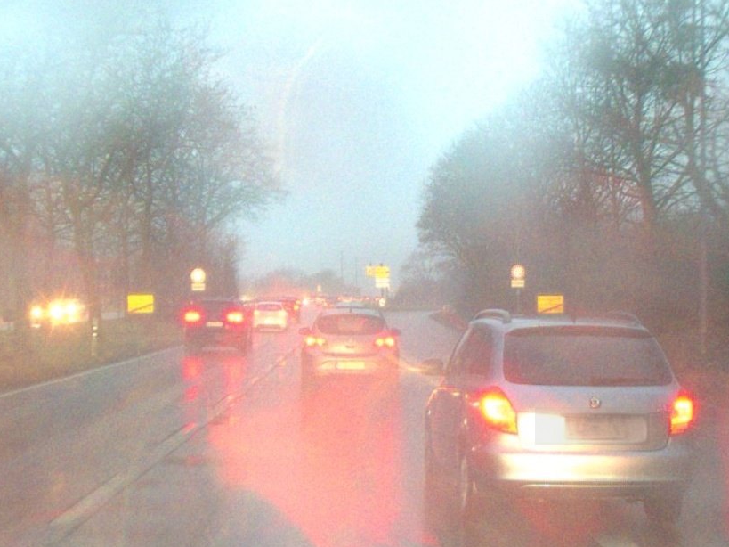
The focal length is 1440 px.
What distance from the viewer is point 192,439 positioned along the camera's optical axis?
165ft

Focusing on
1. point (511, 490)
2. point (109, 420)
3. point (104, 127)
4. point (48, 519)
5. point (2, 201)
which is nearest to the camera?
point (511, 490)

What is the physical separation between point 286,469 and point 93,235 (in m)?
27.3

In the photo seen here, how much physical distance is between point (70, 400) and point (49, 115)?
18.4 m

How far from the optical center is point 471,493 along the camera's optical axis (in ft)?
30.6

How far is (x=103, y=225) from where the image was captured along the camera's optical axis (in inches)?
1978

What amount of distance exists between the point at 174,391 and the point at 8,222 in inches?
439

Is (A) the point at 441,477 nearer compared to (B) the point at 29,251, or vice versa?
(A) the point at 441,477

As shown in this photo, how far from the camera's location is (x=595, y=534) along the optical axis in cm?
920

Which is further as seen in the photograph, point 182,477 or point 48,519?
point 182,477

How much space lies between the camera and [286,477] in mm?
24862

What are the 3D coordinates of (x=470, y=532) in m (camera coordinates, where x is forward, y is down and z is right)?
(9.39, 1.62, 0.69)

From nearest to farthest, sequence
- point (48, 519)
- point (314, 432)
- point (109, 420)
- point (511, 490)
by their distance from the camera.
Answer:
1. point (511, 490)
2. point (48, 519)
3. point (314, 432)
4. point (109, 420)

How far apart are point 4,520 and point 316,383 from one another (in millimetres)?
14898

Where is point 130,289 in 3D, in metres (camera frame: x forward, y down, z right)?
(50.43, 0.55, -8.19)

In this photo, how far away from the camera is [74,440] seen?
163 feet

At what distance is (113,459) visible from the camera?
49947mm

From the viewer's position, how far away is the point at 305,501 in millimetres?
24511

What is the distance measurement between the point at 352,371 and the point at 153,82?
17984 mm

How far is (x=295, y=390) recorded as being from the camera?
81.3ft

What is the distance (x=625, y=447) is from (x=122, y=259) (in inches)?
1667

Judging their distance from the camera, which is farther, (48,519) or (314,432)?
(314,432)

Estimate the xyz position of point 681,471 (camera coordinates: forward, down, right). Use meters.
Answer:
(9.34, 1.24, 2.07)
